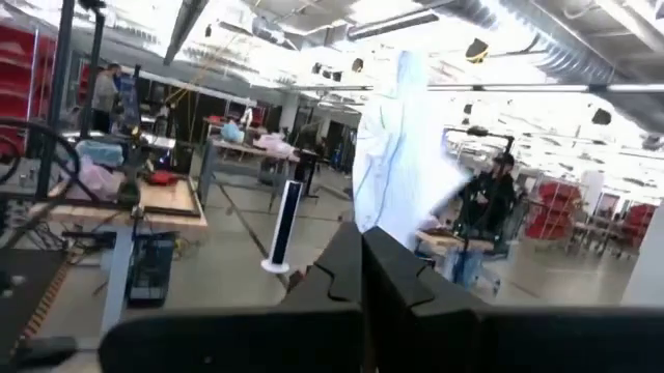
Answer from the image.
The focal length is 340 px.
Between the spot at pixel (450, 263) and the spot at pixel (301, 256), the one more in the foreground is the spot at pixel (450, 263).
Seen from the camera, the spot at pixel (162, 195) lies at a depth of 6.8 ft.
The distance from the camera to the spot at pixel (71, 271) comes out to 7.9 ft.
